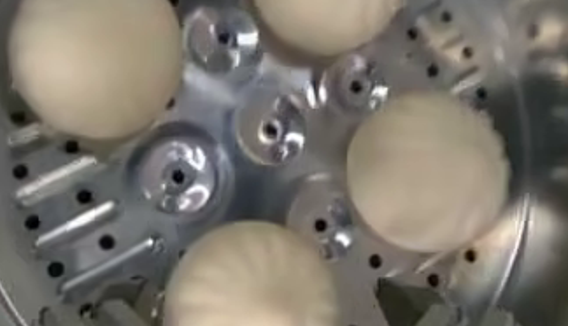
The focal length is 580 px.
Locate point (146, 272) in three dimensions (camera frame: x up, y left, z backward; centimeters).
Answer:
(-5.0, 6.3, -25.7)

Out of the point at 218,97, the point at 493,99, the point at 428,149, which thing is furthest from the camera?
the point at 493,99

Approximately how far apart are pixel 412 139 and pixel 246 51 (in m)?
0.092

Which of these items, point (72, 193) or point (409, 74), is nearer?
point (72, 193)

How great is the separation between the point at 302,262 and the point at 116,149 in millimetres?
100

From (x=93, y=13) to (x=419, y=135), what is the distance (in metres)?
0.147

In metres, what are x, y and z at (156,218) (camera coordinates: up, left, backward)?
(-0.025, 0.059, -0.262)

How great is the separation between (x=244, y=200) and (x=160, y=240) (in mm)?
43

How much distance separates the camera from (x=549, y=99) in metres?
0.284

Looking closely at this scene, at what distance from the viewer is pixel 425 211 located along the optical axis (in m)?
0.249

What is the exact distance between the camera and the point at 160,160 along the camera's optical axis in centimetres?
26.6

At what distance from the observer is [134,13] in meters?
0.236

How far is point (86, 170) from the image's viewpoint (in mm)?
258

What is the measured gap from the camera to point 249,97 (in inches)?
11.03

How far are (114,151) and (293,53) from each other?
10.0 cm

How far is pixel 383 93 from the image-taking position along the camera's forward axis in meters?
0.296

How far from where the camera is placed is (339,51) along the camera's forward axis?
0.923 feet

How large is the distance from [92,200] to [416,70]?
175 mm

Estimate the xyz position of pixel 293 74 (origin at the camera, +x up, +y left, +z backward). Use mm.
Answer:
(44, -4, -286)

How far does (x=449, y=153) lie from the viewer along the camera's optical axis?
0.816ft

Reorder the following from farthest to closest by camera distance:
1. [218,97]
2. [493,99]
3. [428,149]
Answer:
1. [493,99]
2. [218,97]
3. [428,149]

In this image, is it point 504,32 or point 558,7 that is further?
point 504,32
